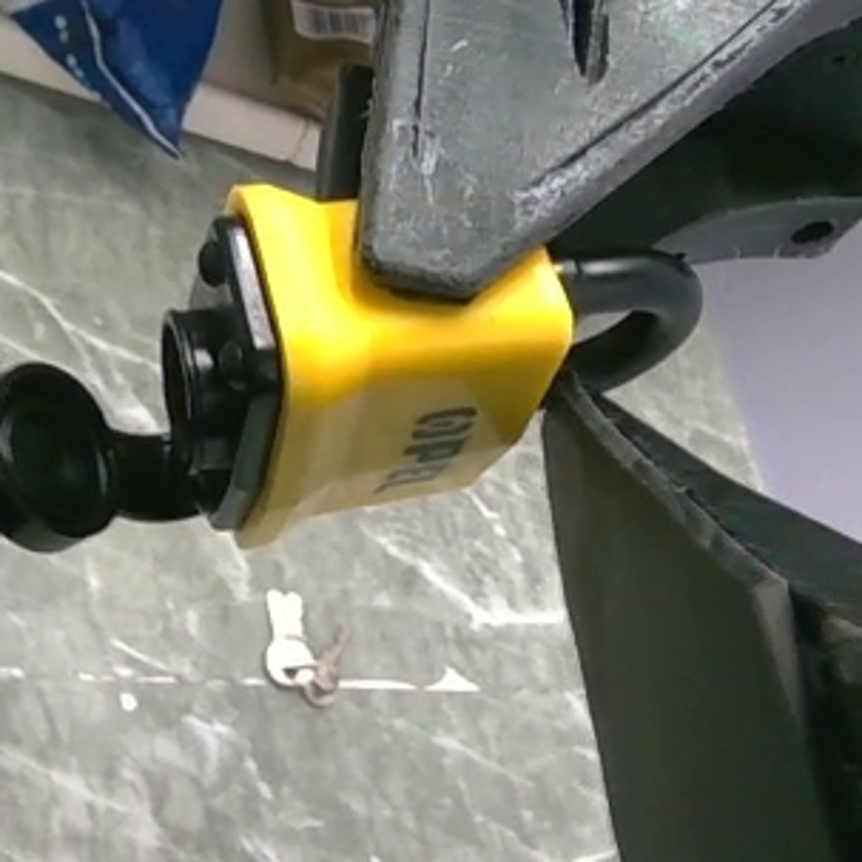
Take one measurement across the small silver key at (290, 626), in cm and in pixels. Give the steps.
True size ~ 3.9 cm
Edges: (290, 593), (290, 687)
Size in pixels = 687 - 593 = 94 px
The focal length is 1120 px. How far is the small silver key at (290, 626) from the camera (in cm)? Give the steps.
Distance from the camera = focal length * true size / size in pixels = 1120 * 3.9 / 94 = 46.5 cm
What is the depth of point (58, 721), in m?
0.404
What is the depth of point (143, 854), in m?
0.396
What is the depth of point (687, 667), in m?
0.093
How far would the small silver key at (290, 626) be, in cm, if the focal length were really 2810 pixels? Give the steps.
Distance from the camera = focal length * true size / size in pixels = 2810 * 3.9 / 94 = 116.6 cm
